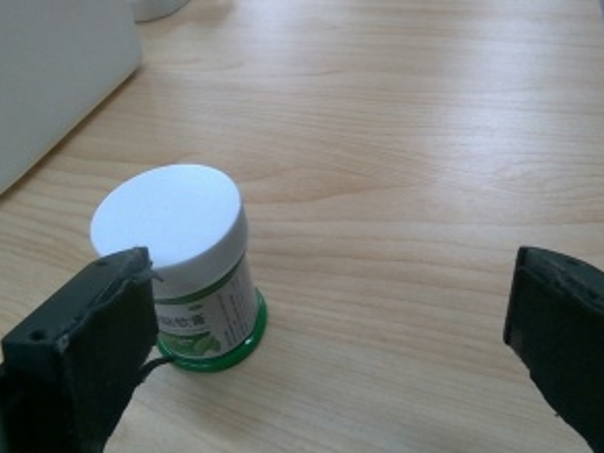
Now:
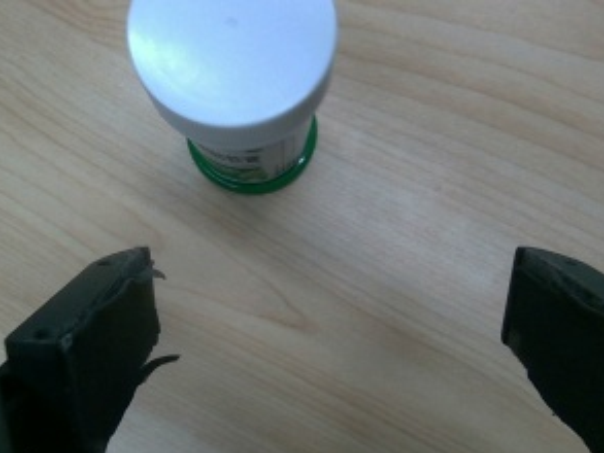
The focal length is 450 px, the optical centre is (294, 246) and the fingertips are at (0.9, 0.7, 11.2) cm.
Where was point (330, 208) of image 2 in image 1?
[287, 373]
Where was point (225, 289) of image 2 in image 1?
out of view
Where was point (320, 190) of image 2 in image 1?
[275, 358]
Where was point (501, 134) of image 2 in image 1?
[429, 287]
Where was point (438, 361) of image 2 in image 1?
out of view
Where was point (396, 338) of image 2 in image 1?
out of view
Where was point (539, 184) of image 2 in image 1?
[476, 320]
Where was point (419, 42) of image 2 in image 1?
[342, 237]
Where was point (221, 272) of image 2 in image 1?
[184, 452]
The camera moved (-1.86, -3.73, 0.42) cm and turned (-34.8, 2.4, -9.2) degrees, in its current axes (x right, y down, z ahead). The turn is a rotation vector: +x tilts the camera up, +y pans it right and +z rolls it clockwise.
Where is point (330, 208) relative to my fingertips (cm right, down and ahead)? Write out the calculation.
In image 1: (287, 373)
Lens distortion: small
Corrected for the turn = (287, 373) rotated by (34.8, -2.4, 9.2) degrees = (270, 87)
Parallax in y = 87 - 208 = -121 px
Pixels from centre = 87 - 246 = -159 px
Depth = (focal length * move down - pixels from centre * move ahead) / parallax = (450 * (-3.73) - (-159) * 0.42) / (-121) = (-1678.5 - (-66.78)) / (-121) = -1611.72 / (-121) = 13.3 cm
Right of the camera = (x - centre x) * depth / focal length = (330 - 294) * 13.3 / 450 = 1.1 cm
Down from the camera = (y - centre y) * depth / focal length = (208 - 246) * 13.3 / 450 = -1.1 cm
Offset = (right, down, depth) - fingertips = (1.1, -1.1, 13.3) - (0.9, 0.7, 11.2) = (0.2, -1.8, 2.1) cm
Between the fingers? no
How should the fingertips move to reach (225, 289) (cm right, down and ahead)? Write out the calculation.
In image 1: out of view, so can't triangulate
Depth: about 13.0 cm
Right of the camera = (x - centre x) * depth / focal length = (225 - 294) * 13.0 / 450 = -2.0 cm
Down from the camera = (y - centre y) * depth / focal length = (289 - 246) * 13.0 / 450 = 1.2 cm
Offset = (right, down, depth) - fingertips = (-2.0, 1.2, 13.0) - (0.9, 0.7, 11.2) = (-2.9, 0.5, 1.8) cm
Between the fingers? no
